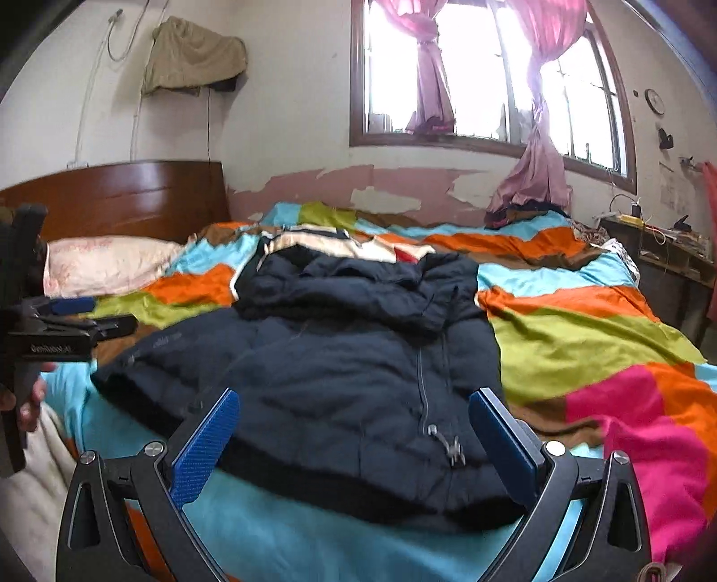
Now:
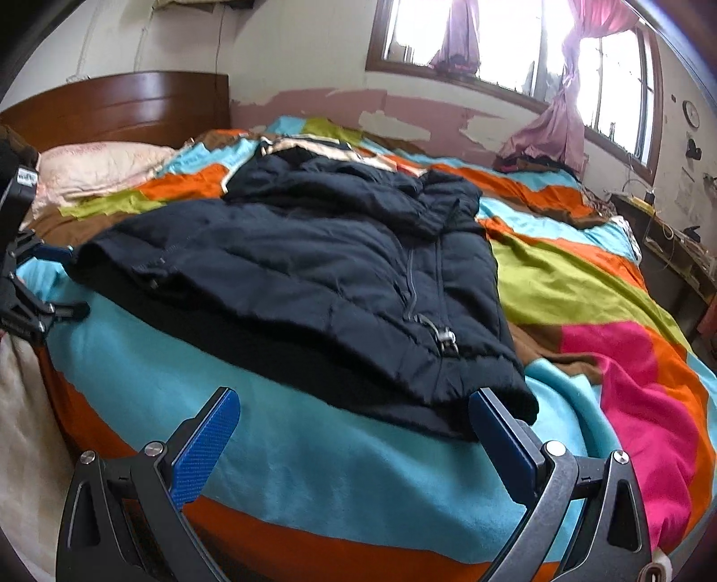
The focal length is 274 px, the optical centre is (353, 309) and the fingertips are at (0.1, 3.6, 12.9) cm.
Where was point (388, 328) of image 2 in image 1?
[406, 457]
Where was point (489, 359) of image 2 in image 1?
[490, 466]
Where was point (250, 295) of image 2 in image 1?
[290, 446]
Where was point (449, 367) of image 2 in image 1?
[458, 478]
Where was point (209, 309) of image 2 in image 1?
[251, 452]
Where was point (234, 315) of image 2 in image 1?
[278, 464]
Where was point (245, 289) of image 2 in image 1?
[285, 440]
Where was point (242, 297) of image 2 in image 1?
[284, 448]
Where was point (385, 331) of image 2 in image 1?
[403, 462]
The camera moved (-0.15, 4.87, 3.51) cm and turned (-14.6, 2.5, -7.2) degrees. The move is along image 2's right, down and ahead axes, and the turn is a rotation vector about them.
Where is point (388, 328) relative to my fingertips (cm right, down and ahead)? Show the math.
Same point in image 1: (406, 457)
Lens distortion: too large to triangulate
Depth ≈ 15.4 cm
Right of the camera = (x - centre x) × depth / focal length = (388 - 353) × 15.4 / 274 = 2.0 cm
Down from the camera = (y - centre y) × depth / focal length = (328 - 309) × 15.4 / 274 = 1.1 cm
From the fingertips = (right, down, depth) - fingertips = (2.0, 1.1, 15.4) - (0.1, 3.6, 12.9) = (1.9, -2.5, 2.5) cm
Between the fingers? no
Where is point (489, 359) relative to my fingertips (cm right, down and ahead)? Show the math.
Same point in image 1: (490, 466)
Lens distortion: too large to triangulate
Depth ≈ 14.2 cm
Right of the camera ≈ 7.8 cm
Down from the camera ≈ 2.9 cm
From the fingertips = (right, down, depth) - fingertips = (7.8, 2.9, 14.2) - (0.1, 3.6, 12.9) = (7.7, -0.7, 1.3) cm
Between the fingers? no
